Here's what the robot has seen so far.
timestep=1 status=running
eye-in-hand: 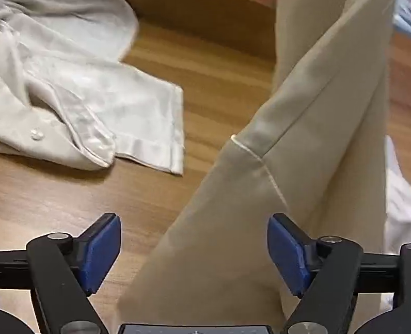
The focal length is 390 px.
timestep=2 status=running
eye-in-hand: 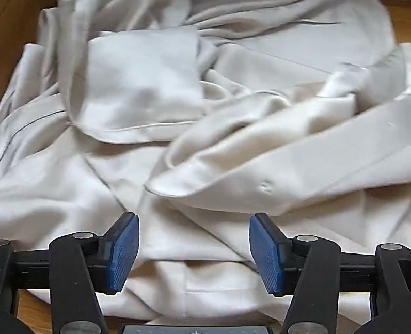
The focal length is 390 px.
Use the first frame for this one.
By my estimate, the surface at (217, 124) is 43.0 centimetres from the camera.
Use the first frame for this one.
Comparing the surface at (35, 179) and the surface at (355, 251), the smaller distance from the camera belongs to the surface at (355, 251).
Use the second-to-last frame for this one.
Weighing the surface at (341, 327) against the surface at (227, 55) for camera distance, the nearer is the surface at (341, 327).
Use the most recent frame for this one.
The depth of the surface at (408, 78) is 29.2 centimetres.
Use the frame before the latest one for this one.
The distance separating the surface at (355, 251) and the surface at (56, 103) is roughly 30.8 centimetres.
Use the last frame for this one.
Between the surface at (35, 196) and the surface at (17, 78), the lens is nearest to the surface at (35, 196).
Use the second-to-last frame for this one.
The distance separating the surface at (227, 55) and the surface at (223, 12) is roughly 6.6 centimetres.
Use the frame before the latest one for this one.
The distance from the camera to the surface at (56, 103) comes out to 33.5 centimetres.
